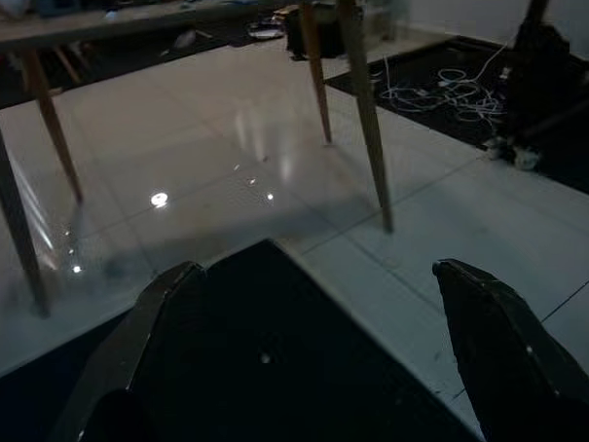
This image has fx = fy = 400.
Identify whichever of the point at (525,181) and the point at (375,317) lies farther from the camera. Reply in plain English.
=> It's the point at (525,181).
I need to know: is the point at (17,11) over 50 cm from the camera?
=> yep
How far is the point at (382,290) from the point at (525,181)? Measure in centimeters. Reply in plain English.
=> About 71.2 cm.
From where the camera is, is the point at (395,390) the more distant one compared to the point at (51,295)?
=> nope
Can you tell how far the point at (382,290) is from the camera? Measure in centimeters. Reply in plain English.
=> Estimated at 105.5 cm.
What's the distance to the point at (459,304) from the camera position? Measure in centimeters. Reply in plain English.
=> Somewhere near 9.8 cm.
Could you tell me how far apart the point at (17,11) and the point at (395,390) really are? Measure in centimeters. Reply in plain English.
=> Somewhere around 117.2 cm.
